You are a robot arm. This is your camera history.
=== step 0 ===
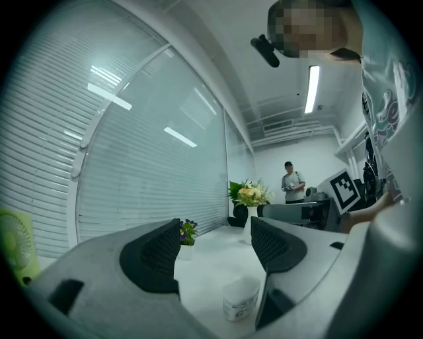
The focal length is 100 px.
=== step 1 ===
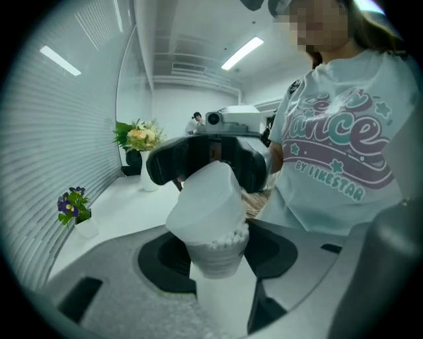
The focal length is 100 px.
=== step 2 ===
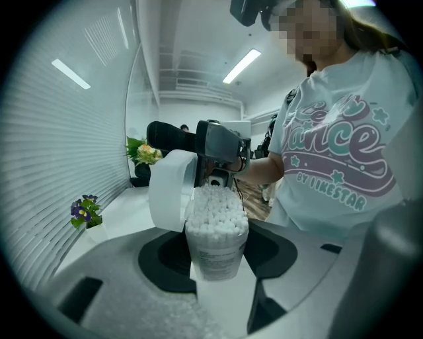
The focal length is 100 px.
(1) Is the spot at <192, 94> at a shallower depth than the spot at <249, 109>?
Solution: yes
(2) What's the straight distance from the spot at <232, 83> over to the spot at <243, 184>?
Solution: 3.18 meters
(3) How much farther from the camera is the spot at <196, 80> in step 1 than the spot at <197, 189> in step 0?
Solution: 1.59 meters
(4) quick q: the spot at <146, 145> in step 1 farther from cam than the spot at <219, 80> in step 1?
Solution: no
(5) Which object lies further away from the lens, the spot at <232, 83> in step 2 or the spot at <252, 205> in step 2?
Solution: the spot at <232, 83> in step 2
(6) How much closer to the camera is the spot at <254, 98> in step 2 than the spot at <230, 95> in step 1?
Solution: 0.43 meters
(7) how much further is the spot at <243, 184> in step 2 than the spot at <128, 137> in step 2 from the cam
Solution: 2.50 meters
